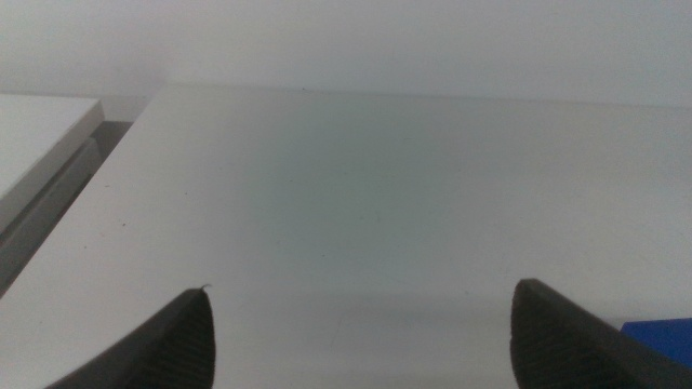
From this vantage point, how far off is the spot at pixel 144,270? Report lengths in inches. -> 13.4 inches
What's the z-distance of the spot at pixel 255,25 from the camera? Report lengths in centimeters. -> 56.2 centimeters
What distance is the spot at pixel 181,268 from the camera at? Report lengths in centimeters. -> 34.2 centimeters
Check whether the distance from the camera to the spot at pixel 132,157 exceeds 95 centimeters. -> no
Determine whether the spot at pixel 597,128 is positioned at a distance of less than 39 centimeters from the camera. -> no
